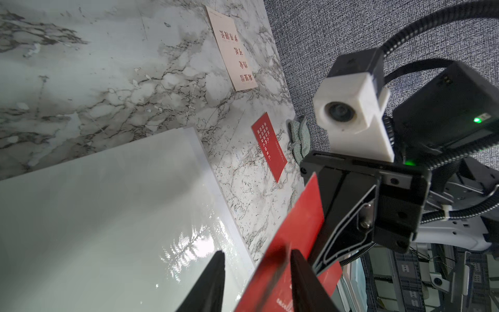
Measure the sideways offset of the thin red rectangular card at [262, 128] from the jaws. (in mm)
right: 17 mm

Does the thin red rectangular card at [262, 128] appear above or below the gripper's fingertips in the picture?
above

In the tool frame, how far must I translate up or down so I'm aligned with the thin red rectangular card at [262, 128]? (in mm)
down: 35 mm

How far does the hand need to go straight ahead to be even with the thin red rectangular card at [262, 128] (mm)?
327 mm

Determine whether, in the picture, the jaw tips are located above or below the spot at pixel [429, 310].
above

